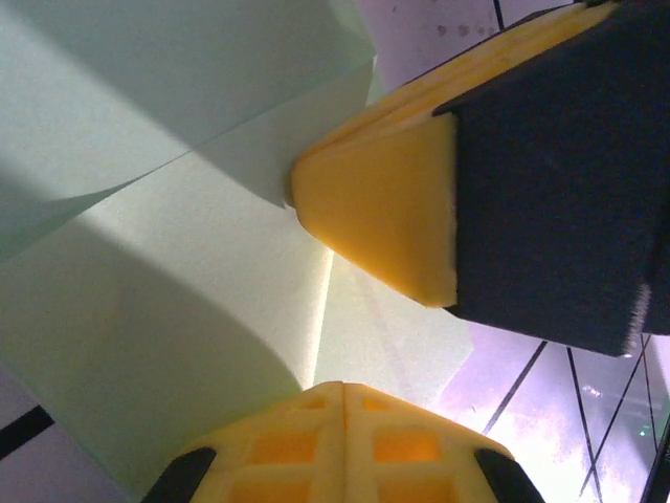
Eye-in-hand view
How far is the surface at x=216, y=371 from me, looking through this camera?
8.3 cm
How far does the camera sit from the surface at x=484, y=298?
7.0 cm
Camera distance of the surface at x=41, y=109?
6.3 cm
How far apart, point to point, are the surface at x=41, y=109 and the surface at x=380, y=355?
9.2 cm
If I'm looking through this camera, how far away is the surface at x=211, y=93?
8.0 cm
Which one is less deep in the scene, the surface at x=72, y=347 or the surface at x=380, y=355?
the surface at x=72, y=347
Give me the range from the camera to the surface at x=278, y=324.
9.2 cm
